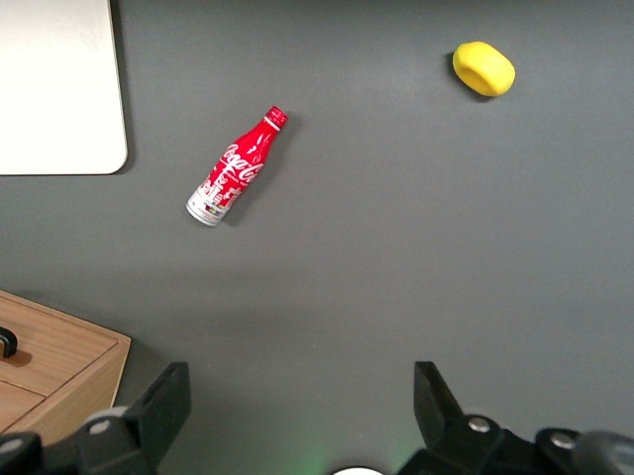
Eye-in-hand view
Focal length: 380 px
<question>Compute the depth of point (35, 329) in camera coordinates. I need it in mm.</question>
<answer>576 millimeters</answer>
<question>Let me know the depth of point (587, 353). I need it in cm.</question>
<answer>60.5 centimeters</answer>
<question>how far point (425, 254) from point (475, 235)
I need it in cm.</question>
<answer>7.9 centimeters</answer>
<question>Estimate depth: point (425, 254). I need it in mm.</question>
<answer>580 millimeters</answer>
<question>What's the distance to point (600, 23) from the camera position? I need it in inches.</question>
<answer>20.0 inches</answer>
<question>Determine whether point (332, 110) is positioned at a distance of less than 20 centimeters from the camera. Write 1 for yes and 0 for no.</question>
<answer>0</answer>
